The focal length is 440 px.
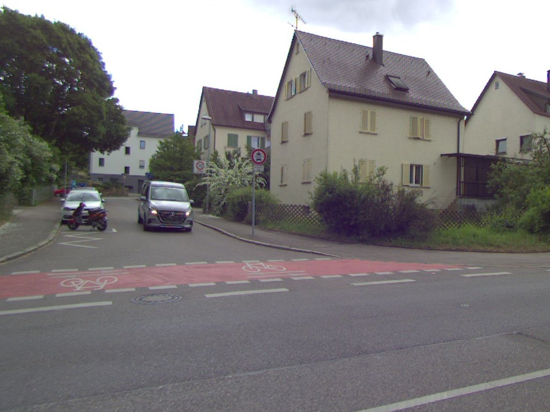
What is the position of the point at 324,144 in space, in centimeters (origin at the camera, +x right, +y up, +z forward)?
(280, 333, 2444)

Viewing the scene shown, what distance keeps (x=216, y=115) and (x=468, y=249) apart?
40.0 meters

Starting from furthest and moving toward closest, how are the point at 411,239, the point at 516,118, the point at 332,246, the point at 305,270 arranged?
the point at 516,118
the point at 411,239
the point at 332,246
the point at 305,270

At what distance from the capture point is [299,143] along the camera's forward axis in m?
27.5

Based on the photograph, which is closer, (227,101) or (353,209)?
(353,209)

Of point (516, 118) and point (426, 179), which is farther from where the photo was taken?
point (516, 118)

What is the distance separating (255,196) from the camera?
73.5 feet

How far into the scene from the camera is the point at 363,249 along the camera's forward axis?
13145mm

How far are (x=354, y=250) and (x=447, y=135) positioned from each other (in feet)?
59.4

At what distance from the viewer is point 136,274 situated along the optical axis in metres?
9.07

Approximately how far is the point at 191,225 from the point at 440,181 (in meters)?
16.5

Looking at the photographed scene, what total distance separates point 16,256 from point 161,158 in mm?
34533

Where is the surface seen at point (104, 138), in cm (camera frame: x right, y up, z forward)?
(-1631, 630, 4394)

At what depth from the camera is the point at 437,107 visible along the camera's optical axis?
88.0 ft

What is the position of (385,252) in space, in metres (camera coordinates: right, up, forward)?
(3.33, -1.32, 12.86)

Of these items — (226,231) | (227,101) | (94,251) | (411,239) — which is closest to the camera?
(94,251)

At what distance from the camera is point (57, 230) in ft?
53.4

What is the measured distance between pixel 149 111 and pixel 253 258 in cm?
7176

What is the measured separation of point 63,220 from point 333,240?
12.4 meters

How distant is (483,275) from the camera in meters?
8.94

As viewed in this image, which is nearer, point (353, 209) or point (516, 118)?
point (353, 209)

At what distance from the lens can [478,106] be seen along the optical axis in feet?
121

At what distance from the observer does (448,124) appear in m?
27.7
